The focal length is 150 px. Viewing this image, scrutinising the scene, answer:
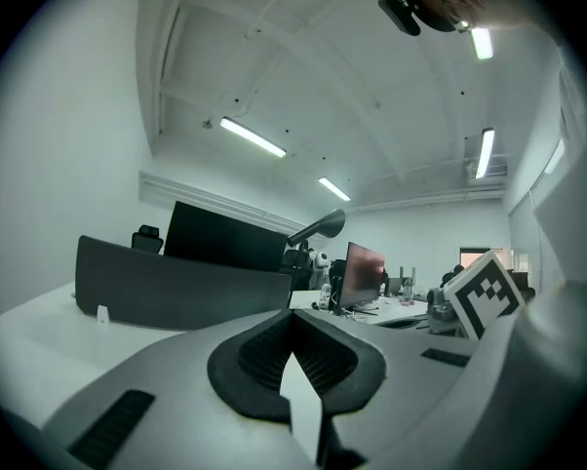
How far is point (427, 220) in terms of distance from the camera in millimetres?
3102

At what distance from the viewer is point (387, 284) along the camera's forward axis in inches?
62.90

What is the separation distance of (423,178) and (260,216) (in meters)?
4.351

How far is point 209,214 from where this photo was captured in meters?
0.582

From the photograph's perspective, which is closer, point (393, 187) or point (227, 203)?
point (227, 203)

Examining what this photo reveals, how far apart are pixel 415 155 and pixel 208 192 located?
4476mm

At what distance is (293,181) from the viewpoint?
414.7 centimetres

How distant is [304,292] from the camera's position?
1448 mm

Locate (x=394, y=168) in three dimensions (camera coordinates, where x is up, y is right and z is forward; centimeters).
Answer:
(159.0, 239.6, 293.6)

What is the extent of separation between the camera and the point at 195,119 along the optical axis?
7.250 ft

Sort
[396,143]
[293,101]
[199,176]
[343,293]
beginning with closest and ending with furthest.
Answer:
1. [343,293]
2. [293,101]
3. [396,143]
4. [199,176]

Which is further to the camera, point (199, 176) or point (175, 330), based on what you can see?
point (199, 176)

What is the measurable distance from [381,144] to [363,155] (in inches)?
20.22

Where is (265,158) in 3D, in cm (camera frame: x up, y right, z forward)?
(189.2, -67.8, 335.4)

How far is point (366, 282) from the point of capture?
2.925 feet

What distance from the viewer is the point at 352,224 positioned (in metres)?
4.527

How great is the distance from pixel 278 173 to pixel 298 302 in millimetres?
3601

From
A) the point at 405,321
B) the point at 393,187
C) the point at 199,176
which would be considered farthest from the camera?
the point at 393,187

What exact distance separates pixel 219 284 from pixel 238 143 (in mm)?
3476

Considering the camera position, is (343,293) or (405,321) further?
(343,293)

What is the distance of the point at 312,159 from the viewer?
3276 mm

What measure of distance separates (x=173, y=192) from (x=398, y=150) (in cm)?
478.8

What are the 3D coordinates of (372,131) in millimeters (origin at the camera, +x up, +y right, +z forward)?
(1900, 1455, 2179)
